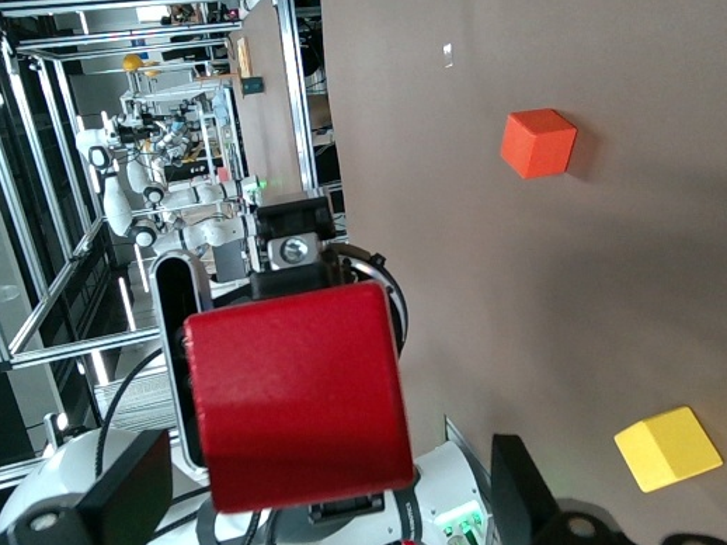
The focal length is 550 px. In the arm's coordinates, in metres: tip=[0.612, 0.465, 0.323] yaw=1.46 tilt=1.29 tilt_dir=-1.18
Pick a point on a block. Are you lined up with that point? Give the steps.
Block: at (538, 143)
Where the gripper would land, going straight down: right of the picture
Gap right in the picture ≈ -0.300 m
Gap up in the picture ≈ -0.069 m
Picture right, in the arm's axes = (cos(yaw), sin(yaw)) = (cos(1.46), sin(1.46)) = (0.111, 0.994)
Picture up, in the arm's axes = (-sin(yaw), cos(yaw)) = (-0.994, 0.111)
Move = gap right · picture right + gap up · picture up = -0.300 · (0.111, 0.994) + (-0.069) · (-0.994, 0.111) = (0.035, -0.306) m
New position = tip + move = (0.612, 0.465) + (0.035, -0.306) = (0.647, 0.159) m
Length of the move = √(0.035² + (-0.306)²) = 0.308 m
Lined up (within 0.02 m)? 0.308 ≥ 0.02, so no
